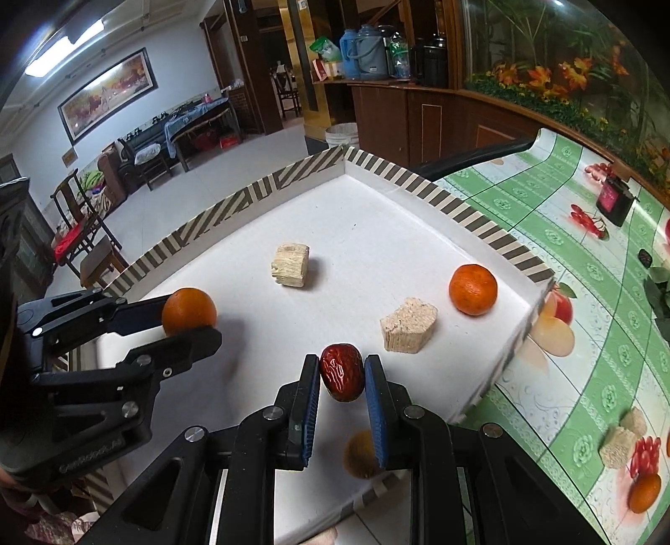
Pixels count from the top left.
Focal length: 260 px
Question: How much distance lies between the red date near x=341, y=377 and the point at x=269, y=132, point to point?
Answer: About 3.763 metres.

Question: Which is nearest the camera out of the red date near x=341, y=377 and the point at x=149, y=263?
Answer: The red date near x=341, y=377.

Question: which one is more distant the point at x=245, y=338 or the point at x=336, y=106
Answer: The point at x=336, y=106.

